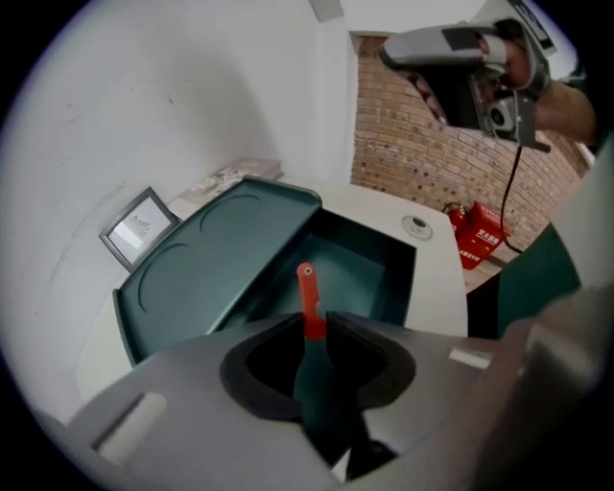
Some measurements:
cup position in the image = no cup in this image
true distance the point at (317, 369) to the lid at (212, 265) (centimeters) = 14.3
